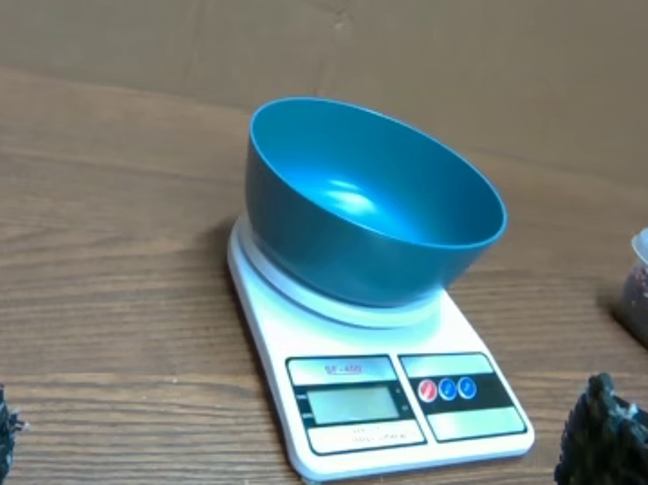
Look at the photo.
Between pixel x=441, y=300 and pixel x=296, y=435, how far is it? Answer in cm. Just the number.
16.4
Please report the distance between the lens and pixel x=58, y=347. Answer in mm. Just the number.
296
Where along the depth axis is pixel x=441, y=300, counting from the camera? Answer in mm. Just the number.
409
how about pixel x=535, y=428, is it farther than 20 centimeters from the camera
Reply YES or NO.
YES
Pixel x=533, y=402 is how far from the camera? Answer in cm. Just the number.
39.5
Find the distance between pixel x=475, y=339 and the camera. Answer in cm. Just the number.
39.0
